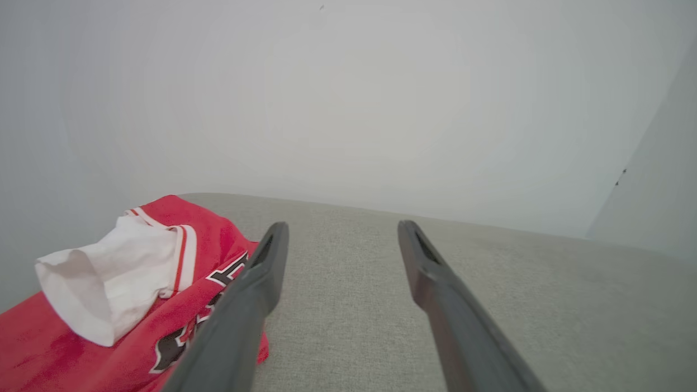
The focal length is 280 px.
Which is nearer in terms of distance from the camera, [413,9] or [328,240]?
[328,240]

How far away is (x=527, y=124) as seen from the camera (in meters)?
0.607

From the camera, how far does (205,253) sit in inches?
10.04

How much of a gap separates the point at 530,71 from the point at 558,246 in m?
0.358

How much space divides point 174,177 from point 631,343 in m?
0.823

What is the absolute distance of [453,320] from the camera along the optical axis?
0.066m

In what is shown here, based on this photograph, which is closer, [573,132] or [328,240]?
[328,240]

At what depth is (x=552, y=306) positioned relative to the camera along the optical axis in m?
0.323

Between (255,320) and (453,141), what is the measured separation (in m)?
0.623

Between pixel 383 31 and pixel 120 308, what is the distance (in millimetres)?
571

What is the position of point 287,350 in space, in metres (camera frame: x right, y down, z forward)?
(-0.053, 0.134, 0.238)

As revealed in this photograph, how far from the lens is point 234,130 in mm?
592

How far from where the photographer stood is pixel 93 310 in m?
0.210

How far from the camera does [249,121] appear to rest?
23.03 inches

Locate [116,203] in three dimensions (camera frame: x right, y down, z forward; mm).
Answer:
(-581, 19, 664)

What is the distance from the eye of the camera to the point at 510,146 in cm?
62.7

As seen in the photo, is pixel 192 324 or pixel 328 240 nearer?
pixel 192 324

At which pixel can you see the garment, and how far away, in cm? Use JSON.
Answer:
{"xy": [60, 358], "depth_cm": 19.3}
